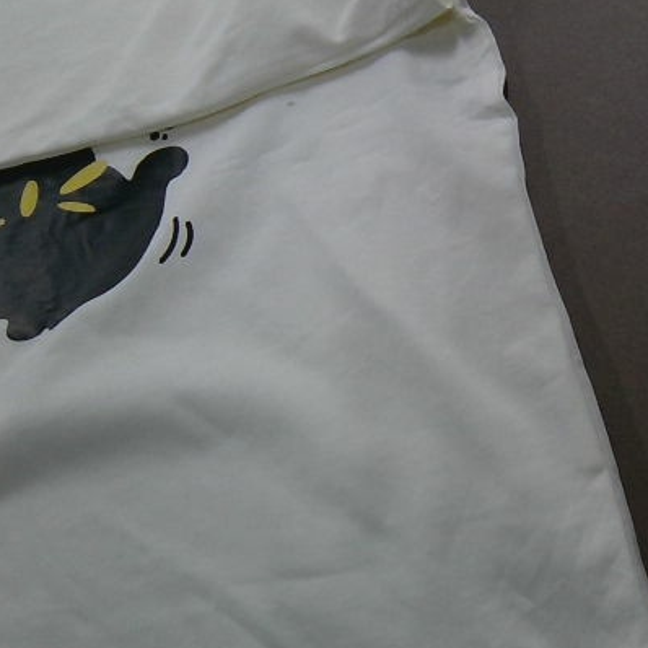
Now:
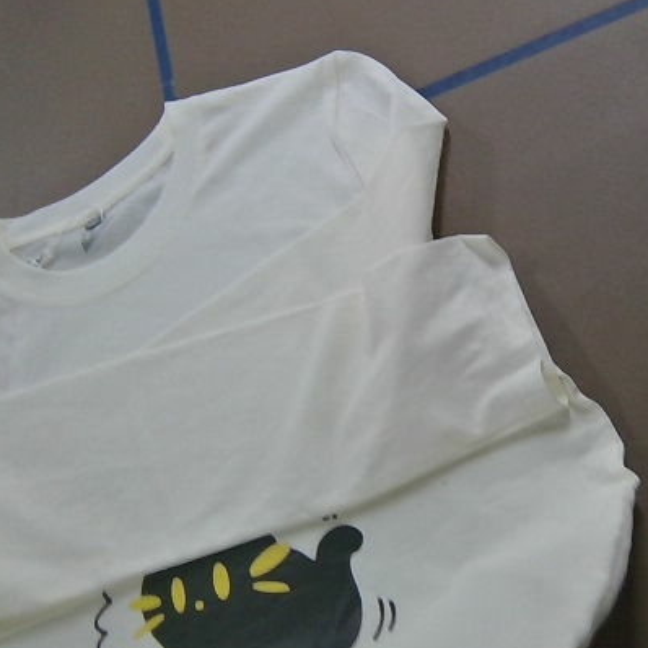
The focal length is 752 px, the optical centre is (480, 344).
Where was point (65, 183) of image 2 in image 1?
out of view
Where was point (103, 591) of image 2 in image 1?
out of view
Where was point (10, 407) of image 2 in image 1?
out of view
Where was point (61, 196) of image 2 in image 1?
out of view
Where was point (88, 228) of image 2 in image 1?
out of view
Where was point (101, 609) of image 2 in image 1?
out of view
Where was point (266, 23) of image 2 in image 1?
out of view
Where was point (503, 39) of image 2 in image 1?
out of view
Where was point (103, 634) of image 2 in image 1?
out of view
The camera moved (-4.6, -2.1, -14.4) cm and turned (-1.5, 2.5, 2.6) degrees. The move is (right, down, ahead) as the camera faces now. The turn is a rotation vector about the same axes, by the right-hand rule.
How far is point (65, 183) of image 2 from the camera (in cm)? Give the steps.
Same point in image 1: out of view, so can't triangulate
Depth by eye ≈ 55.5 cm
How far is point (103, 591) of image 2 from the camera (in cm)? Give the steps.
Same point in image 1: out of view, so can't triangulate
Depth by eye ≈ 46.2 cm
